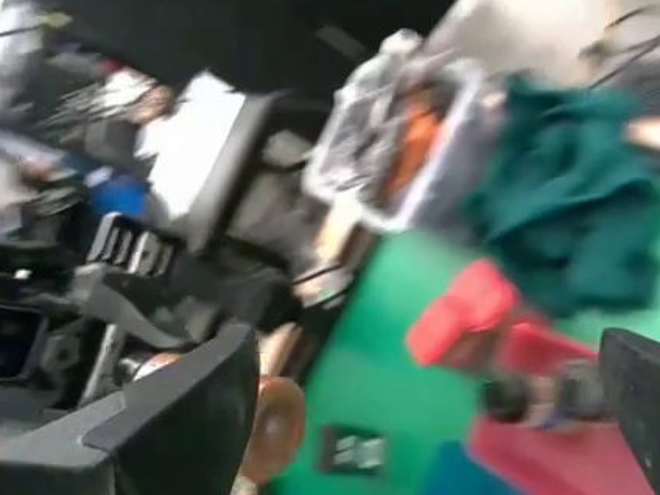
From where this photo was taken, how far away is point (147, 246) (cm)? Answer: Roughly 35.4 centimeters from the viewpoint.
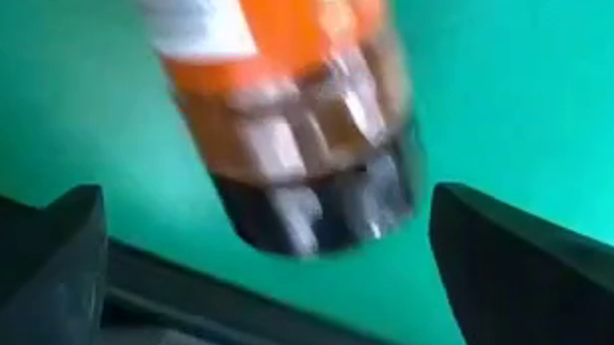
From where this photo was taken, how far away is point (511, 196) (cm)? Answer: Roughly 18.4 centimeters from the viewpoint.
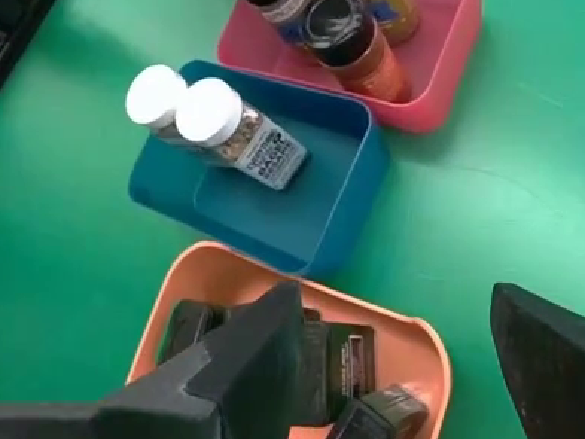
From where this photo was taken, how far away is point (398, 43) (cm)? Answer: Roughly 39.0 centimeters from the viewpoint.
